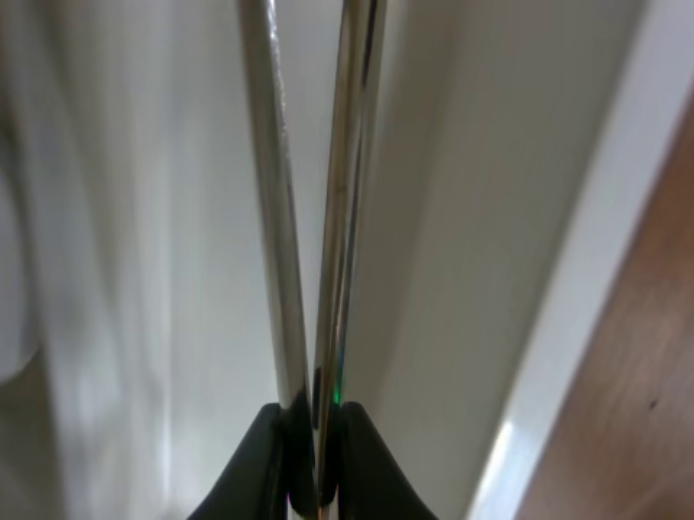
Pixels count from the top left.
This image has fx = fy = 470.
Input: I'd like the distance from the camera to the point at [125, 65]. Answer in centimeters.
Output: 10.4 centimeters.
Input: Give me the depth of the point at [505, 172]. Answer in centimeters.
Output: Somewhere near 14.7 centimeters.
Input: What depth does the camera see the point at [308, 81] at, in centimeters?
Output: Close to 11.8 centimeters.
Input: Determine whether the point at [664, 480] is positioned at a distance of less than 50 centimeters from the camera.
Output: Yes.
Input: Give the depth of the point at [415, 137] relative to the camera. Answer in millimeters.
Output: I'd say 133 millimeters.
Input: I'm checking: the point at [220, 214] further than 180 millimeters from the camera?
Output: No.
